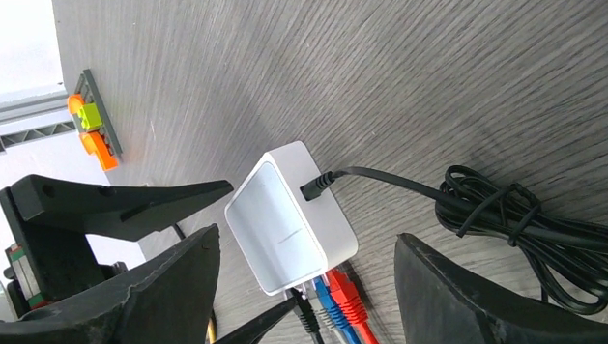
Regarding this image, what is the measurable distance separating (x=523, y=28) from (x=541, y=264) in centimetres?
7.2

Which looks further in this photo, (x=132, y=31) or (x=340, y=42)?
(x=132, y=31)

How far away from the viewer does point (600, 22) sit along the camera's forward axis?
0.104 metres

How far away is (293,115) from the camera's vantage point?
22.8cm

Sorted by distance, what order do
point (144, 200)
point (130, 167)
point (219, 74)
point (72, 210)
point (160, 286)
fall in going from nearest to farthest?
point (160, 286) < point (72, 210) < point (144, 200) < point (219, 74) < point (130, 167)

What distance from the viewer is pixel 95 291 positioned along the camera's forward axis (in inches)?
3.53

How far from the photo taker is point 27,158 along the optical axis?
83.0cm

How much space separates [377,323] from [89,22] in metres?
0.492

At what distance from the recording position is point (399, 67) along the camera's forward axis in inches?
6.26

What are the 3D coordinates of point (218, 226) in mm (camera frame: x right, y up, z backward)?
(-79, -51, -387)

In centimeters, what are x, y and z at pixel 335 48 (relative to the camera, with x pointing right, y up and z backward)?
(1.4, 5.4, -18.5)

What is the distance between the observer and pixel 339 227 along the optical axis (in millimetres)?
216

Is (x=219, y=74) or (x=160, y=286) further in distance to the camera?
(x=219, y=74)

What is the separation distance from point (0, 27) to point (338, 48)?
715 millimetres

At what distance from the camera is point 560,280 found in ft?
0.432

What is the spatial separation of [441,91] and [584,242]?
6.6 centimetres

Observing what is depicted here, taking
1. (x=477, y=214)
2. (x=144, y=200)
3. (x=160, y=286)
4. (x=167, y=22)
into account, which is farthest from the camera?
(x=167, y=22)

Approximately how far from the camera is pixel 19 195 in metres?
0.195

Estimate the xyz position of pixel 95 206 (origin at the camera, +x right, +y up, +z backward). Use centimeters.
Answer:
(-10.9, -1.8, -21.9)

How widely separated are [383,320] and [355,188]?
77 mm

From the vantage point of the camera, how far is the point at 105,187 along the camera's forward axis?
23.2cm

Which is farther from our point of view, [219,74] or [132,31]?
[132,31]

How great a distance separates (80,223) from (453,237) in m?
0.185
